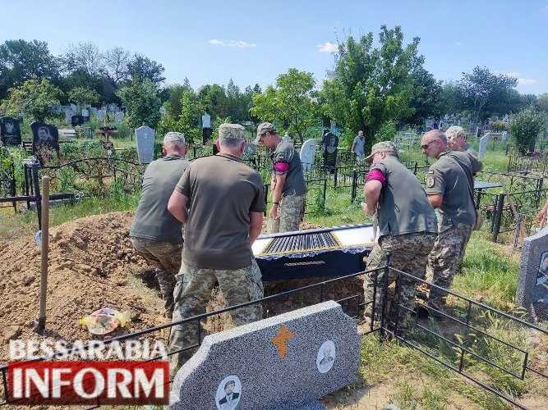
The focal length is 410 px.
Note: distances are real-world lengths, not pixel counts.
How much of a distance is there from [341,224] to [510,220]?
3.36 metres

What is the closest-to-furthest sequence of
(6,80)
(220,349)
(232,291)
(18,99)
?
(220,349)
(232,291)
(18,99)
(6,80)

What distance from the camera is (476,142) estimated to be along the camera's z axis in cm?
2742

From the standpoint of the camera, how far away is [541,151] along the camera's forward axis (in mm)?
19797

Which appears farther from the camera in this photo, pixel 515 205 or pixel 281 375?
pixel 515 205

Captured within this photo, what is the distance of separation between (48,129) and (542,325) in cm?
1338

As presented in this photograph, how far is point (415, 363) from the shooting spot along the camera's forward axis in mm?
3098

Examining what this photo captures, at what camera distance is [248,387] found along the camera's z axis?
2.33 m

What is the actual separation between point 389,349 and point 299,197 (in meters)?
2.28

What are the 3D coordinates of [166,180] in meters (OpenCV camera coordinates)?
(-0.92, -0.21, 3.51)

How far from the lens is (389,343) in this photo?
3332mm

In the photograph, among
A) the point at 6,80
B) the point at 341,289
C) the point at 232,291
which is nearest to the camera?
the point at 232,291

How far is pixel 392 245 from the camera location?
3338 millimetres

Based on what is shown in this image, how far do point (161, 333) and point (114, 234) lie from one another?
2.20 meters

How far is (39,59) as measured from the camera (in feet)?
172

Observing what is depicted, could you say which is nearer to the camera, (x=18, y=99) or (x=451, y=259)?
(x=451, y=259)

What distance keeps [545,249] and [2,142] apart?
17628mm

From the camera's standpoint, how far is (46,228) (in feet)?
9.98

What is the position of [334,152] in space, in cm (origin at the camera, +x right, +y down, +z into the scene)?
(218, -187, 1471)

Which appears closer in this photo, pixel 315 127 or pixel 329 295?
pixel 329 295

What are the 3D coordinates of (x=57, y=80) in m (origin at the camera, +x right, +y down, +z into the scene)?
(-26.15, -15.01, 49.44)

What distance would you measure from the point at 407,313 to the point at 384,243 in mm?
677

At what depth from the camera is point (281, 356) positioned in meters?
2.45
